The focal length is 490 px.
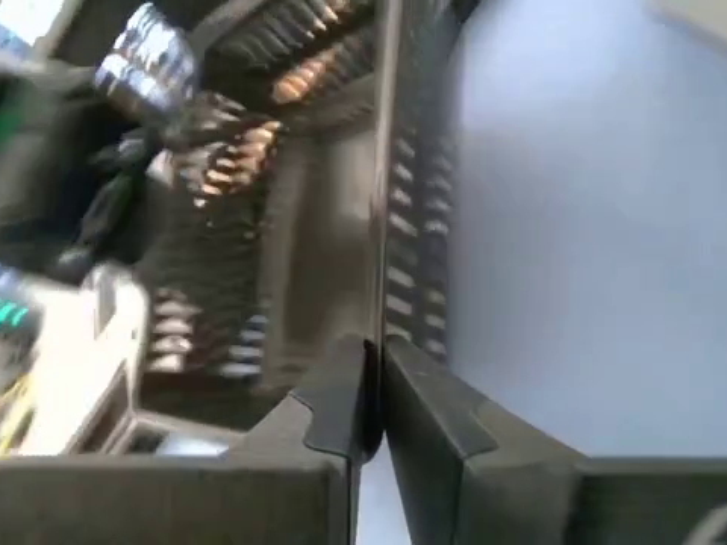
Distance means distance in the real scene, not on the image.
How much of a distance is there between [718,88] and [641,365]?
0.08 m

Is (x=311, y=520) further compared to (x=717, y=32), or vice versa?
(x=717, y=32)

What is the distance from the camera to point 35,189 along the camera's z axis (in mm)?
195

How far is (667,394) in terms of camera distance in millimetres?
120

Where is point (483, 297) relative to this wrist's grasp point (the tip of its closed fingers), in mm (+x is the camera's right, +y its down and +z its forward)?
(37, -12, 57)

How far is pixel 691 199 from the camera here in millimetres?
137

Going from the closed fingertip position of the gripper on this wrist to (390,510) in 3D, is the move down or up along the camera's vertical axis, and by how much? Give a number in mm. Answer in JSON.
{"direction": "down", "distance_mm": 53}

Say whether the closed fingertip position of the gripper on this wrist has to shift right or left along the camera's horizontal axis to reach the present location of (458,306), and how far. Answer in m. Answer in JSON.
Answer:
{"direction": "right", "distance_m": 0.030}

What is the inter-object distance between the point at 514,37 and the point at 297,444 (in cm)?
21.2

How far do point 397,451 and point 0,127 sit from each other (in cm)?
20.8

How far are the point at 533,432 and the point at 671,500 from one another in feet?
0.10

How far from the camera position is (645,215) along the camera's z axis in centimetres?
14.3

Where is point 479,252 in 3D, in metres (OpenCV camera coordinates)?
(0.041, -0.007, 0.177)

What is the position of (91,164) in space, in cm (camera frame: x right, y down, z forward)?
(-12.3, -4.9, 21.4)

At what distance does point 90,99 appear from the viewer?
0.20 m

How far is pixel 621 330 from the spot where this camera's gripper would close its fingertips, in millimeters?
69

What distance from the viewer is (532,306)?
153mm

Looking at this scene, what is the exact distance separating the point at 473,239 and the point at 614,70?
0.07 metres

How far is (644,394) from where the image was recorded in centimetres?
12.3

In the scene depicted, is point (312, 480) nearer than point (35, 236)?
Yes

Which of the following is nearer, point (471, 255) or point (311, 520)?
point (311, 520)

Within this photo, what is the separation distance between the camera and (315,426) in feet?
0.22

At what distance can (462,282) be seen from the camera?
0.575 ft

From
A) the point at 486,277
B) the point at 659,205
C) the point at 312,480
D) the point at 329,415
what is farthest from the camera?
the point at 486,277

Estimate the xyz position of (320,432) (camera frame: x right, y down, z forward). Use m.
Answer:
(-0.006, 0.021, 0.064)

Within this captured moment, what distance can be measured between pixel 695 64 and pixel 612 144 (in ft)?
0.10

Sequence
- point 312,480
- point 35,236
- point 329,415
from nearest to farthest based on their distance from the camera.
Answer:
point 312,480
point 329,415
point 35,236
